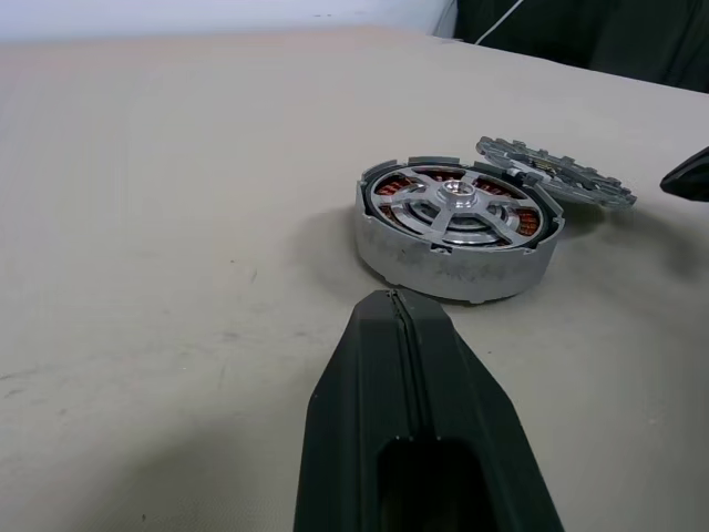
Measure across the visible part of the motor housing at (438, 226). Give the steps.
True span ≈ 8.2 cm
Edge pixels: (355, 210), (554, 249)
Span in pixels = √((554 - 355)² + (249 - 210)²) = 203 px
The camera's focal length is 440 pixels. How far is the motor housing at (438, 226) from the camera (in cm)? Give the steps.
Depth = focal length · true span / span in pixels = 440 · 8.2 / 203 = 17.8 cm
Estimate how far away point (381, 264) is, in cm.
18.0
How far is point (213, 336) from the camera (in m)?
0.153
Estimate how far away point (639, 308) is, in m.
0.179
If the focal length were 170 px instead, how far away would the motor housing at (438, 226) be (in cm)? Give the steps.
Depth = focal length · true span / span in pixels = 170 · 8.2 / 203 = 6.9 cm
